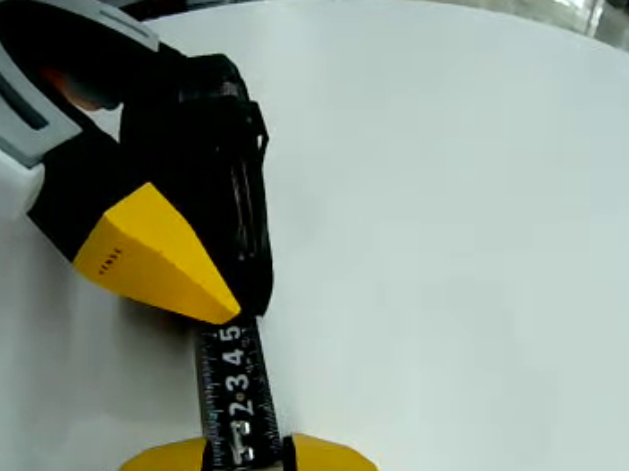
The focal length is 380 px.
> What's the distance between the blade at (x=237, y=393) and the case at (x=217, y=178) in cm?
approx. 7.1cm
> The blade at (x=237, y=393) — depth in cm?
approx. 11.0cm
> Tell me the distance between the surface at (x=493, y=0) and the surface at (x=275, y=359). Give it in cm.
approx. 376.8cm
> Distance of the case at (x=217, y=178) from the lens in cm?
approx. 12.4cm
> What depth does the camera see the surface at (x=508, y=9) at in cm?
approx. 261.0cm
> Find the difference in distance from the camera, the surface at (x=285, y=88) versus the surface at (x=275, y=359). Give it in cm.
approx. 11.2cm
